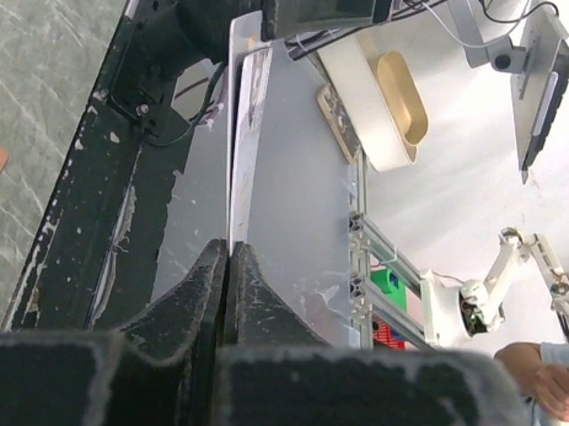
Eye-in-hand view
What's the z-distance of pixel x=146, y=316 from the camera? Depth: 8.7 cm.
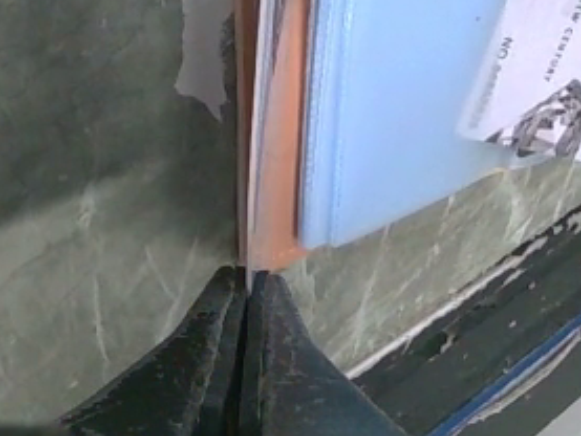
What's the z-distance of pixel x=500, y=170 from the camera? Depth: 24.5 cm.
